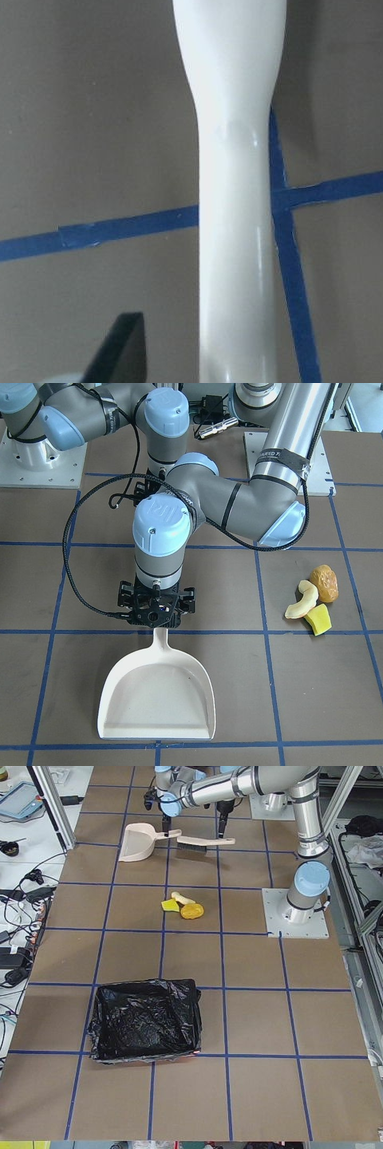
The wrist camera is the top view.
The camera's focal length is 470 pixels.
distance from camera to the brush handle near <230, 161>: 15.7 centimetres
sideways move to the brush handle near <230, 161>: 1.9 centimetres to the left
the brush handle near <230, 161> offset above or below gripper aim (wrist camera): 5.5 centimetres up
